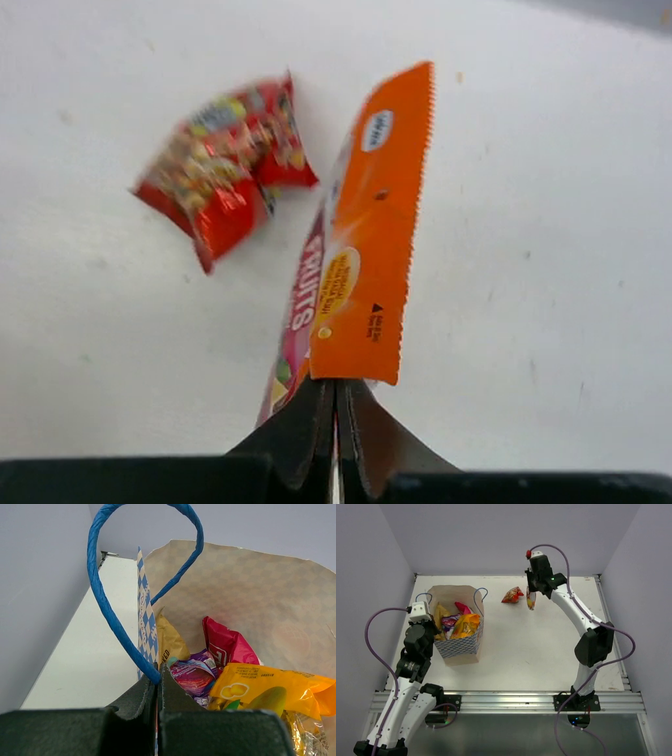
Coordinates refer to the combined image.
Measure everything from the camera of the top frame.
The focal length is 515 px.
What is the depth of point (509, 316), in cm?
36.7
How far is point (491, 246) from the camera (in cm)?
36.5
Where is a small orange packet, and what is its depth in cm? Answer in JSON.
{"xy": [370, 269], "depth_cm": 12.4}
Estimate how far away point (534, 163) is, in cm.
36.6
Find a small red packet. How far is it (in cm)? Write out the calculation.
Position in the image: (224, 164)
Opposite edges: (170, 219), (293, 116)
Span in pixels = sqrt((293 - 170)^2 + (219 - 116)^2) = 160 px
Physical span: about 9.5 cm
Distance = focal length * physical span / span in pixels = 515 * 9.5 / 160 = 30.6 cm
